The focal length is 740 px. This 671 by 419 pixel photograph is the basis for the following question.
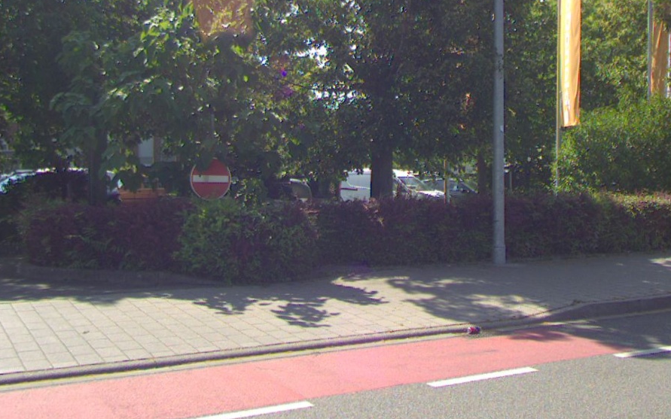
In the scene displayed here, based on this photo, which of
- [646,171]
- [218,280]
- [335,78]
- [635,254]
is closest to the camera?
[218,280]

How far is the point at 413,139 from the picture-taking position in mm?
12921

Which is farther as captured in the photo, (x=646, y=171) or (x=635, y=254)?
(x=646, y=171)

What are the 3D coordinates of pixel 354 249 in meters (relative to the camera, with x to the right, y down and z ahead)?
(0.27, 0.55, 10.89)

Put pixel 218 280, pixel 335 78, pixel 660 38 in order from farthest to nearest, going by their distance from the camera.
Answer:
1. pixel 660 38
2. pixel 335 78
3. pixel 218 280

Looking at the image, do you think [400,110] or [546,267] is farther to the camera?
[400,110]

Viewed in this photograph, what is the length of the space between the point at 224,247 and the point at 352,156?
438cm

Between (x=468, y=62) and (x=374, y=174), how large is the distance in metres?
2.72

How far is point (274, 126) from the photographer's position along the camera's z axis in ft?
43.8

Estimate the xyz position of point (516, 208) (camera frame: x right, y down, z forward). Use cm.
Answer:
(296, -3, 1222)

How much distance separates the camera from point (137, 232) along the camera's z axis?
989cm

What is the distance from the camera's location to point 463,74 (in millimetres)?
11722

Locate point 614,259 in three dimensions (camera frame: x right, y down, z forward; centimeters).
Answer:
(432, 73, 1169)

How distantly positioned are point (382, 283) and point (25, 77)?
10.7 metres

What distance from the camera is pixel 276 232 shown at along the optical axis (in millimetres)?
9765

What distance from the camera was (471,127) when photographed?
13388 mm

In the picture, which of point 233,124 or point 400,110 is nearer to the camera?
point 233,124

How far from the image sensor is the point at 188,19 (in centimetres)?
1188

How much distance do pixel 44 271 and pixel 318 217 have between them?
3.98 meters

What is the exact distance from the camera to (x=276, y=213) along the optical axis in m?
9.76

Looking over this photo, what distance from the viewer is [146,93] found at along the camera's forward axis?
10.1m

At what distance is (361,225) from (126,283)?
136 inches

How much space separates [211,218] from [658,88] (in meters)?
14.3
